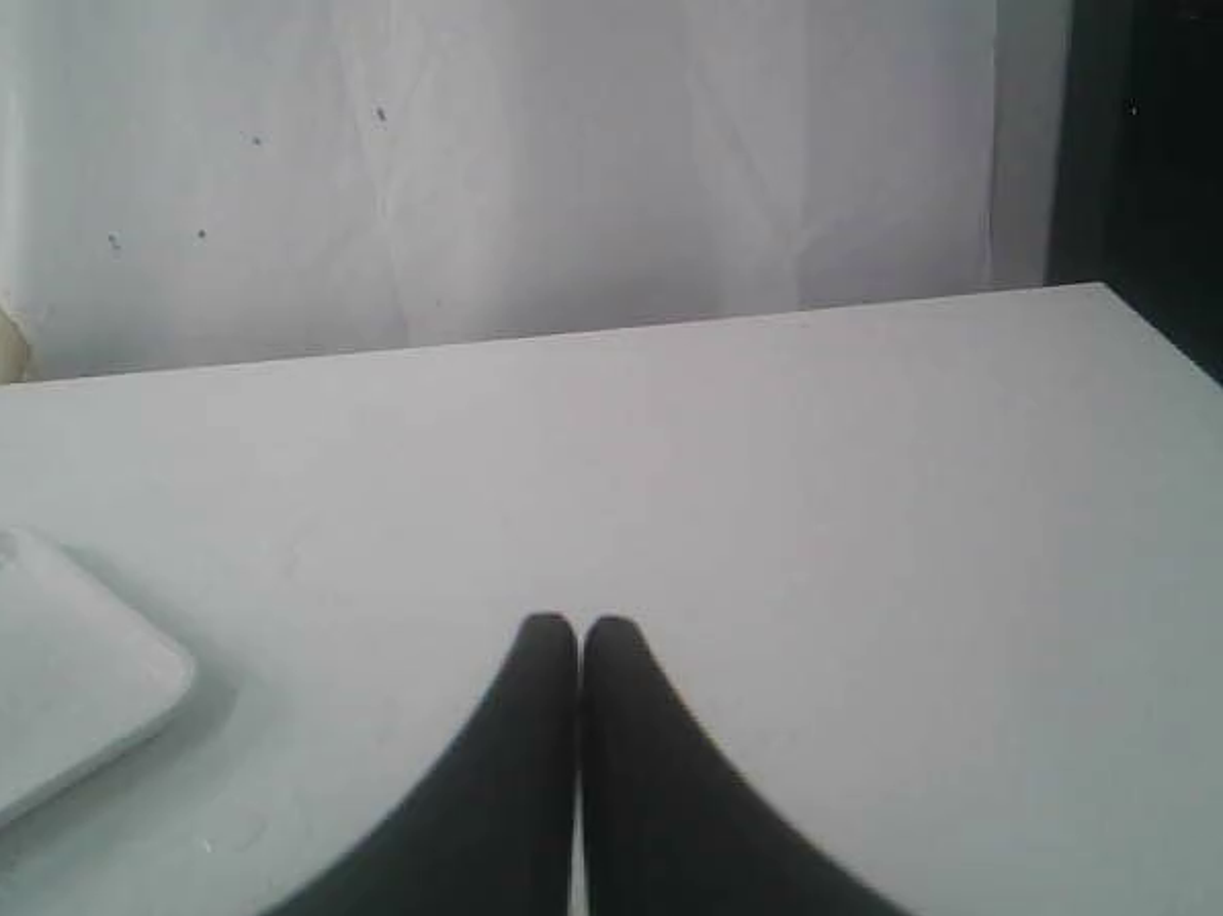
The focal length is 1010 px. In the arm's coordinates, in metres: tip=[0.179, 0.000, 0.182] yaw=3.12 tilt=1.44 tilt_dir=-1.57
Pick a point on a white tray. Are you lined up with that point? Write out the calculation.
White tray: pixel (41, 677)
Going straight down, the gripper lands: below the picture
Error right in the picture: about -0.264 m
Error up in the picture: about 0.265 m
Picture right, in the arm's axes = (cos(yaw), sin(yaw)) = (cos(3.12), sin(3.12)) = (-1.000, 0.022)
Picture up, in the arm's axes = (-sin(yaw), cos(yaw)) = (-0.022, -1.000)
Move = error right * picture right + error up * picture up = -0.264 * (-1.000, 0.022) + 0.265 * (-0.022, -1.000) = (0.258, -0.271) m
New position = tip + move = (0.179, 0.000) + (0.258, -0.271) = (0.437, -0.271) m
Length of the move = sqrt(0.258^2 + (-0.271)^2) = 0.374 m
Lined up (within 0.02 m)? 0.374 >= 0.02, so no
